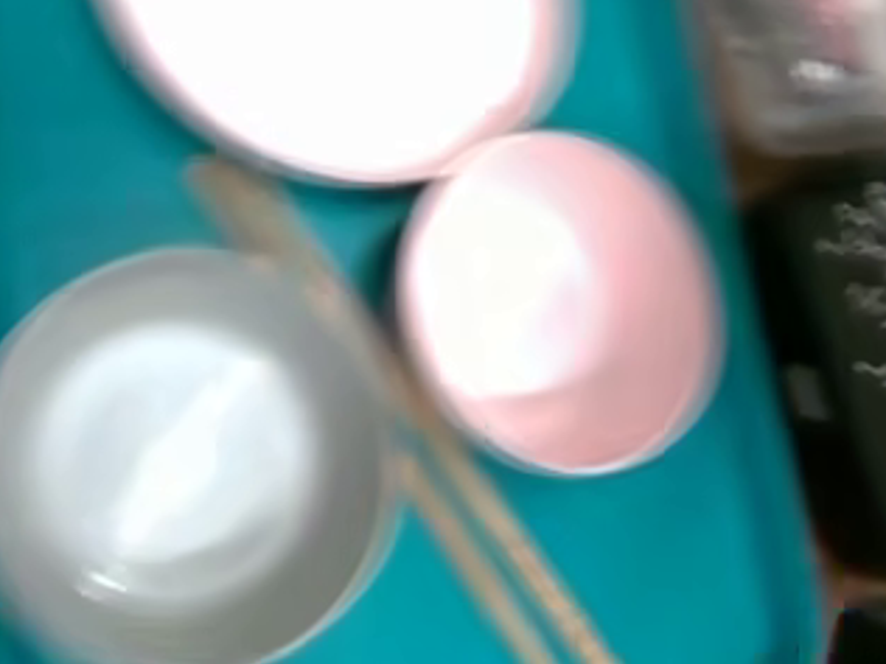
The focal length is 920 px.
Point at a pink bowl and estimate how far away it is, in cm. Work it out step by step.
Location: (553, 273)
Edges: (440, 183), (685, 429)
Size in the image = sqrt((685 - 440)^2 + (429 - 183)^2) = 347 px
True size ≈ 12.1 cm
Distance = focal length * true size / size in the image = 920 * 12.1 / 347 = 32.1 cm
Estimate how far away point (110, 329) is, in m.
0.272
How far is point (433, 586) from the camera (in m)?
0.319
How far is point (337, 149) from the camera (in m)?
0.336
